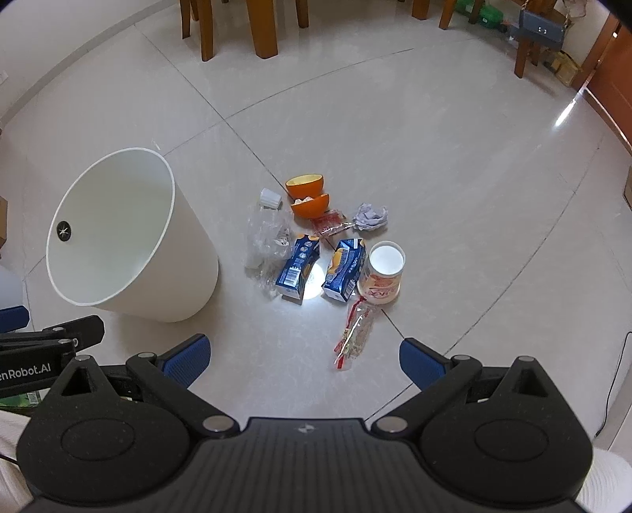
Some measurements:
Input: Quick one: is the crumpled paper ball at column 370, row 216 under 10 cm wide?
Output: yep
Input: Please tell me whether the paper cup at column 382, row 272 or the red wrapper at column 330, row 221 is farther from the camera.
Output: red wrapper
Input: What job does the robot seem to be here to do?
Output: Clearing litter off the floor
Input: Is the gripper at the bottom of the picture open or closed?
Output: It's open
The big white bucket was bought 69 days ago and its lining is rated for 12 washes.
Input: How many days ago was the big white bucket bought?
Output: The big white bucket was bought 69 days ago.
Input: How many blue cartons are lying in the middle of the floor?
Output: There are two blue cartons.
